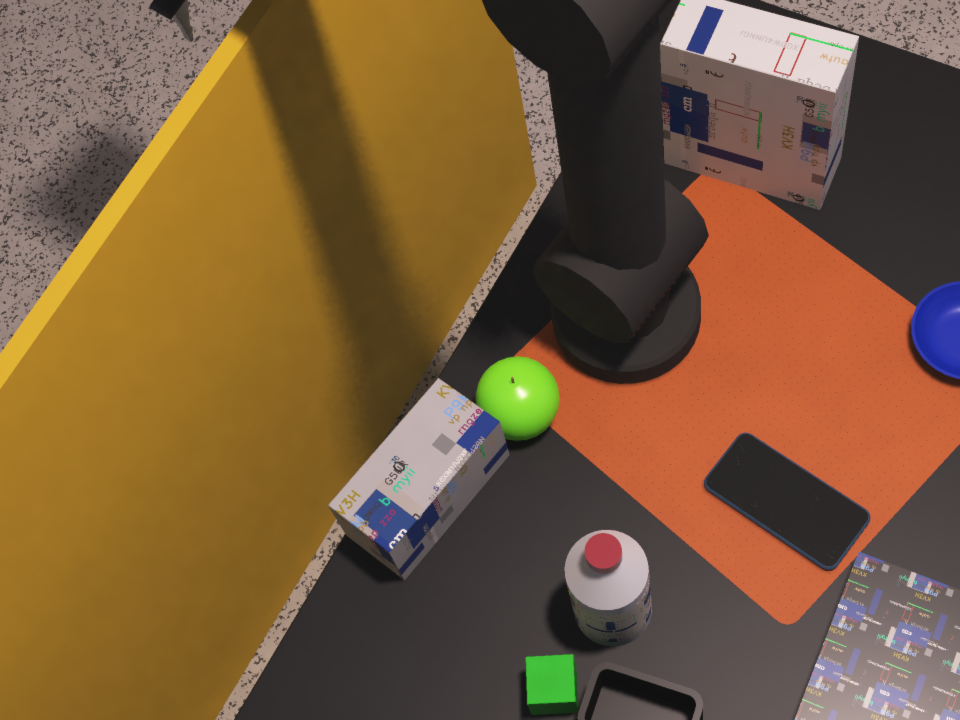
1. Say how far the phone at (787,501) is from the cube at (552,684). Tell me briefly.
About 0.27m, straight-line.
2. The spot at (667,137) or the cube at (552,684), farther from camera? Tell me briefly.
The spot at (667,137), it's more distant.
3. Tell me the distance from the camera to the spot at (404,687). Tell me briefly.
About 1.39m from the camera.
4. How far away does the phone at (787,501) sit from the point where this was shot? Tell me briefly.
The depth is 1.41m.
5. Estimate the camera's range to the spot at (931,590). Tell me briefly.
1.34m from the camera.
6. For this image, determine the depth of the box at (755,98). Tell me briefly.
The box at (755,98) sits about 1.43m away.
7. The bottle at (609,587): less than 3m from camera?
yes
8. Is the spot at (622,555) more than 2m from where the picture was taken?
no
